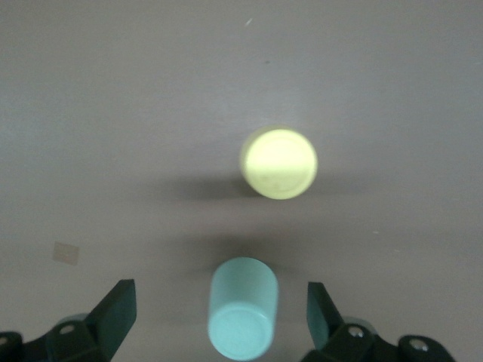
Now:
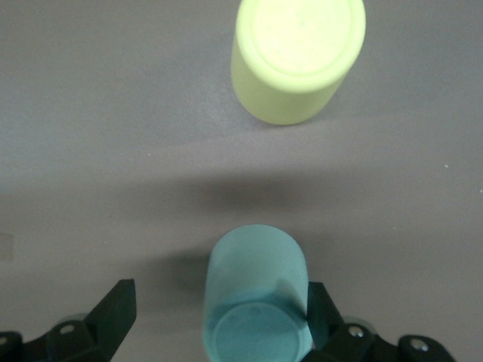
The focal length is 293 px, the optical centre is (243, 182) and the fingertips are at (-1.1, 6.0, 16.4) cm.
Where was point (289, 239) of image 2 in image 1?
[267, 270]
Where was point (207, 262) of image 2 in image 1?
[211, 279]
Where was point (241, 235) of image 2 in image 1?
[236, 263]
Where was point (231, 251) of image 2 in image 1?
[228, 273]
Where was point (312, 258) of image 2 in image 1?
[282, 284]
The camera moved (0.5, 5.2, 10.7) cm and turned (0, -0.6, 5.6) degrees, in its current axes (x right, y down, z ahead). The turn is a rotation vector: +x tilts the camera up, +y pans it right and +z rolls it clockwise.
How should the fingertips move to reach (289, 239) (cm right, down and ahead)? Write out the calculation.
In image 1: (267, 270)
Lens distortion: small
Without the rotation = (267, 270) rotated by (0, 0.6, -5.6) degrees = (279, 267)
Disparity in y = 267 - 239 = 28 px
Pixels from centre = 267 - 182 = 85 px
Depth = (focal length · move down - pixels from centre · move ahead) / disparity = (293 · 5.2 - 85 · 10.7) / 28 = (1523.6 - 909.5) / 28 = 614.1 / 28 = 21.9 cm
Right of the camera = (x - centre x) · depth / focal length = (289 - 243) · 21.9 / 293 = 3.4 cm
Down from the camera = (y - centre y) · depth / focal length = (239 - 182) · 21.9 / 293 = 4.3 cm
Offset = (right, down, depth) - fingertips = (3.4, 4.3, 21.9) - (-1.1, 6.0, 16.4) = (4.5, -1.7, 5.5) cm
Between the fingers? no
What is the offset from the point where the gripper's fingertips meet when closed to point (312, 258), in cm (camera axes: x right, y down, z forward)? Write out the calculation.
In image 1: (282, 284)
Lens distortion: small
Without the rotation = (282, 284) rotated by (0, 0.6, -5.6) degrees = (295, 280)
Disparity in y = 280 - 258 = 22 px
Pixels from centre = 280 - 182 = 98 px
Depth = (focal length · move down - pixels from centre · move ahead) / disparity = (293 · 5.2 - 98 · 10.7) / 22 = (1523.6 - 1048.6) / 22 = 475 / 22 = 21.6 cm
Right of the camera = (x - centre x) · depth / focal length = (312 - 243) · 21.6 / 293 = 5.1 cm
Down from the camera = (y - centre y) · depth / focal length = (258 - 182) · 21.6 / 293 = 5.6 cm
Offset = (right, down, depth) - fingertips = (5.1, 5.6, 21.6) - (-1.1, 6.0, 16.4) = (6.2, -0.4, 5.2) cm
Between the fingers? no
